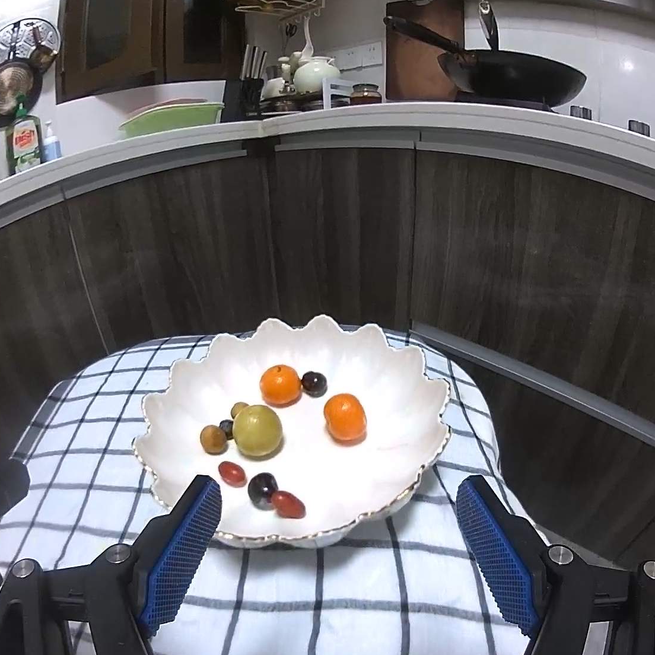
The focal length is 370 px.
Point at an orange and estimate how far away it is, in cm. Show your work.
Position in the image: (345, 414)
Endpoints: (340, 394), (350, 440)
Apparent span = √((350 − 340)² + (440 − 394)²) = 47 px
Physical span ≈ 4.5 cm
Distance from the camera = focal length × physical span ÷ apparent span = 370 × 4.5 ÷ 47 = 35.4 cm
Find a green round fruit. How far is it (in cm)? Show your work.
Position in the image: (256, 428)
Endpoints: (253, 405), (261, 456)
Apparent span = √((261 − 253)² + (456 − 405)²) = 52 px
Physical span ≈ 4.7 cm
Distance from the camera = focal length × physical span ÷ apparent span = 370 × 4.7 ÷ 52 = 33.4 cm
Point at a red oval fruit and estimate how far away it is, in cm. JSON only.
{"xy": [285, 502], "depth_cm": 27.2}
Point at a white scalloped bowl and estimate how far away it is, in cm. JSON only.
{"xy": [345, 486], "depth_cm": 30.8}
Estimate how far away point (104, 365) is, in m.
0.482
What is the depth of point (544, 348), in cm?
50.0
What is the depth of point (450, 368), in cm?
45.3
